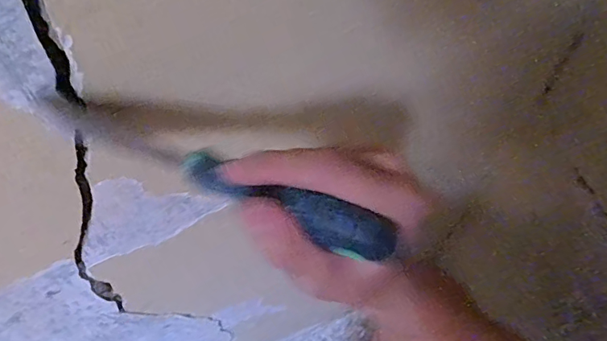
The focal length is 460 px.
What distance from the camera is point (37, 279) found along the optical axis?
39.0 cm

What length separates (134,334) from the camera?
0.58m

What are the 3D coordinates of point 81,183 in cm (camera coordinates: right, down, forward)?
(-15.1, 0.9, 31.4)

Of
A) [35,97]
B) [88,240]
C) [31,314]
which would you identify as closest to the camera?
[35,97]

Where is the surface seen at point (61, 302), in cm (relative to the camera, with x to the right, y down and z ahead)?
(-23.1, 12.6, 44.0)

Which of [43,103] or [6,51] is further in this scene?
[43,103]

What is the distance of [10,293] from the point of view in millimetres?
386

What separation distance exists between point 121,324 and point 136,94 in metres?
0.37

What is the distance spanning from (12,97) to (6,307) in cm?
24.7

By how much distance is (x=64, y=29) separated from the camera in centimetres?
21.9

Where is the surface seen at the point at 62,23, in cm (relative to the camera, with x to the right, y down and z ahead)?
(-11.3, -6.9, 21.7)

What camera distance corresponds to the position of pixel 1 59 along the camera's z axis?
0.722ft

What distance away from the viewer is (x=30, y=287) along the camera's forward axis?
0.40 metres

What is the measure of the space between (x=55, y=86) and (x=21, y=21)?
1.66 inches

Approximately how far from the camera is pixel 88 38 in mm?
229

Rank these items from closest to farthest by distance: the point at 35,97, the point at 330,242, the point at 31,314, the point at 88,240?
1. the point at 330,242
2. the point at 35,97
3. the point at 88,240
4. the point at 31,314

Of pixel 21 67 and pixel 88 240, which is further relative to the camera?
pixel 88 240

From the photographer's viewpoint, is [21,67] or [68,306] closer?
[21,67]

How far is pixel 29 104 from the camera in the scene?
0.25 meters

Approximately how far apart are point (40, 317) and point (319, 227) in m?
0.37

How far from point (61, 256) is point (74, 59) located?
0.21 m

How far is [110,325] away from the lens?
1.740ft
